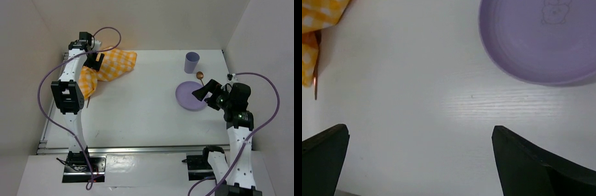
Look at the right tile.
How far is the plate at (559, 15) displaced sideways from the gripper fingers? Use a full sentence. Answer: Lining my fingers up with the plate at (559, 15) takes a sideways move of 17 cm to the right.
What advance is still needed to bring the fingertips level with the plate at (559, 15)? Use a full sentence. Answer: The plate at (559, 15) lies ahead of the gripper tips, along the gripper axis, by 21 cm.
